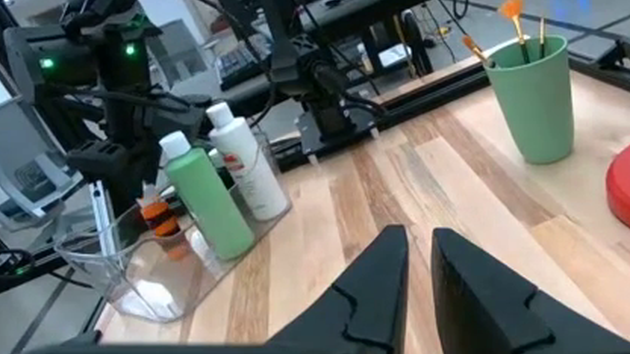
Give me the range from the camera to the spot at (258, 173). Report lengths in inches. 25.6
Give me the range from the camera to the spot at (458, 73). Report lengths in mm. 838
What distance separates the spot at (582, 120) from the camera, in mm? 565
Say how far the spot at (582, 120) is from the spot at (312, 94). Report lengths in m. 0.388
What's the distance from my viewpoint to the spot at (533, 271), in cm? 39.5
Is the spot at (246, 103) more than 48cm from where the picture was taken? yes
